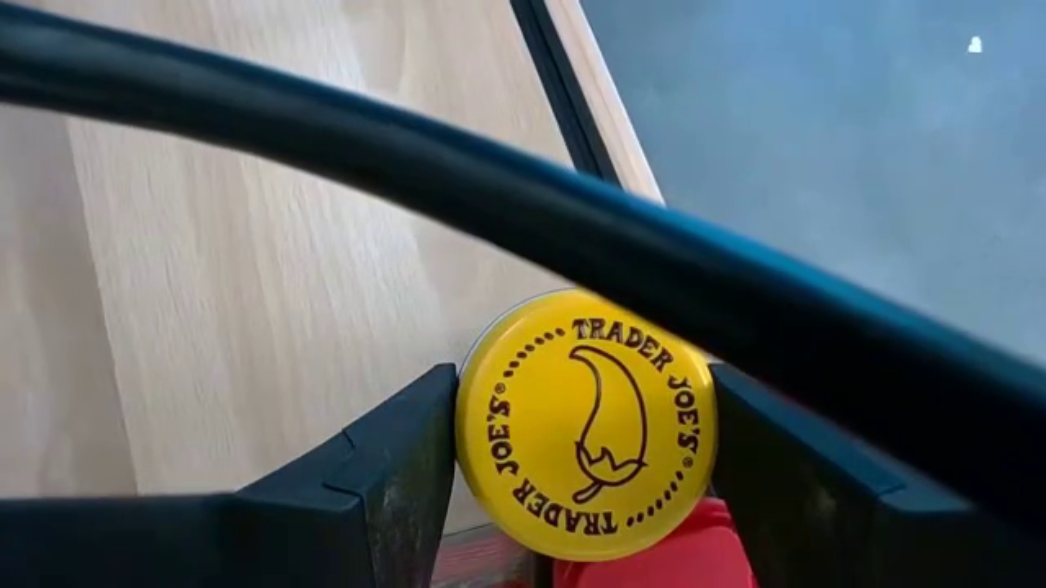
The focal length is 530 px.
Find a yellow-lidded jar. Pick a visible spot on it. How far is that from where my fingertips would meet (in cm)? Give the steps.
Where the fingertips would meet: at (584, 387), depth ≈ 10.9 cm
Yellow-lidded jar: at (584, 420), depth ≈ 8.7 cm
Forward = object depth - fingertip depth = 8.7 - 10.9 = -2.2 cm
Right of the fingertips ≈ -0.2 cm
Down from the fingertips ≈ 0.2 cm
Distance = √(forward² + right² + down²) = √((-2.2)² + (-0.2)² + 0.2²) = 2.2 cm
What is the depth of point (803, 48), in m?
1.119
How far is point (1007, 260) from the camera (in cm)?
104.8
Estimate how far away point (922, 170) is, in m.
1.077
